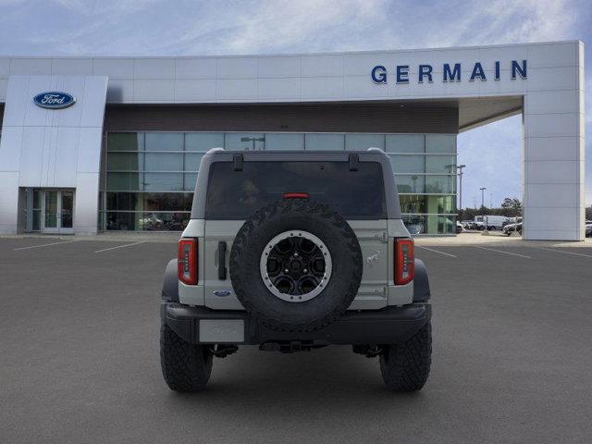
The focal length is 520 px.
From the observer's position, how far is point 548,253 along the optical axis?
19328 mm

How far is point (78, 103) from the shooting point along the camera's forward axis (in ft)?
92.9

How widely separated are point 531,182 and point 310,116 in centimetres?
1241

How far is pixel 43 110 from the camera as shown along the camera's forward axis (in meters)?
28.4

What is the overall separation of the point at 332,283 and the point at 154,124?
2902 cm

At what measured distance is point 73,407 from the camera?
386 centimetres

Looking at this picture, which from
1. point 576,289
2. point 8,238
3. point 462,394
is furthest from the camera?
point 8,238

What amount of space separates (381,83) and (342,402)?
2577 centimetres

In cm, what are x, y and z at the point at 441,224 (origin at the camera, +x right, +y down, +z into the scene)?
(844, 13, 3031)

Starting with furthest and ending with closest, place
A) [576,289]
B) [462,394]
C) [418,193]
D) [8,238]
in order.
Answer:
1. [418,193]
2. [8,238]
3. [576,289]
4. [462,394]

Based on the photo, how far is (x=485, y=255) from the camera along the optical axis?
719 inches

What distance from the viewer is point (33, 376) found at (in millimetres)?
4602

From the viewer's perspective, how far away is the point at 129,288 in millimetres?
9898

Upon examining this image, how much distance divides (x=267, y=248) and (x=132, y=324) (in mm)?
3942

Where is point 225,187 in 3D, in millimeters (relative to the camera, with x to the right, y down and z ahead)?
(-541, -265, 3998)

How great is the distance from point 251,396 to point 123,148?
94.7 feet

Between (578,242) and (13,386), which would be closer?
(13,386)

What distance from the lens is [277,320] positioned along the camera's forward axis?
3.40 meters

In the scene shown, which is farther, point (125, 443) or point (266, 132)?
point (266, 132)

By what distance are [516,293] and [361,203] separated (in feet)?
22.1

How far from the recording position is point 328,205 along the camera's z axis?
353 centimetres

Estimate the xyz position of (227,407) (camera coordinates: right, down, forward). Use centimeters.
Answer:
(-51, 138, 389)
